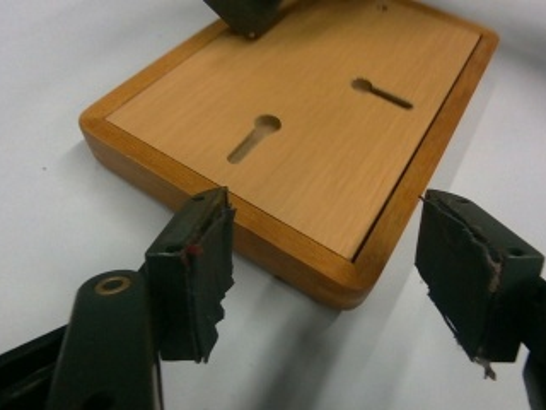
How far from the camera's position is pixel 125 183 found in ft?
0.483

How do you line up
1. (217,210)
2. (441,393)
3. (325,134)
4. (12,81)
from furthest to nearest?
(12,81)
(325,134)
(441,393)
(217,210)

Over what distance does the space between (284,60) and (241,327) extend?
11.7cm

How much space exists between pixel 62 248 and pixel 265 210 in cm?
7.2

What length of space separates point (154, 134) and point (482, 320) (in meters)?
0.118

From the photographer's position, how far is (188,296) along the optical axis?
0.226 ft

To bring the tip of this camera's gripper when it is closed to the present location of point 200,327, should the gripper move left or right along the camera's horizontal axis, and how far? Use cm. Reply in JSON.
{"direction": "left", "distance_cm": 3.0}

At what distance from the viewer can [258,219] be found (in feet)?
0.398

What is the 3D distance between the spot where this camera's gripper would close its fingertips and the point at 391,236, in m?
0.027

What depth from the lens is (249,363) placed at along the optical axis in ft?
0.379

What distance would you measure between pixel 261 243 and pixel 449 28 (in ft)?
0.563

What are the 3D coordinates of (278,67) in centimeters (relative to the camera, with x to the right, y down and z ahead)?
(0.3, -6.2, 16.6)

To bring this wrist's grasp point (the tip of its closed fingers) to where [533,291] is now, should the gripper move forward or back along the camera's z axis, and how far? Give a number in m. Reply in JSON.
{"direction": "back", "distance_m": 0.046}

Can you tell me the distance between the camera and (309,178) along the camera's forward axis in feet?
0.438

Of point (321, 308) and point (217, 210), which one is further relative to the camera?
point (321, 308)

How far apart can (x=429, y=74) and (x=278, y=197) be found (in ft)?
0.353

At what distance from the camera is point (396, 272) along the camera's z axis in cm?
13.8

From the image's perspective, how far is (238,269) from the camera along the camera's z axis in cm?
13.2

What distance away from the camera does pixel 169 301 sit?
69 mm

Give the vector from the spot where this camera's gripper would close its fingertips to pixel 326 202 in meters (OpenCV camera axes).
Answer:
(0.003, -0.007, 0.017)

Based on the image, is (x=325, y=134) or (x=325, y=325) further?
(x=325, y=134)

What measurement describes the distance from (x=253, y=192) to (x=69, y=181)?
7.4 centimetres

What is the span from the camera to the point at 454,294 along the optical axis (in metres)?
0.080

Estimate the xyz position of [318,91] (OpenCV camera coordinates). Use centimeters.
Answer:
(2.0, -4.9, 16.0)

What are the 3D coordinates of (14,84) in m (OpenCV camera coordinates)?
(-0.116, -0.054, 0.170)

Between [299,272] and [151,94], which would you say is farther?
[151,94]

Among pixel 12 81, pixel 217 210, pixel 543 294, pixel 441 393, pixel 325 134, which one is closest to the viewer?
pixel 543 294
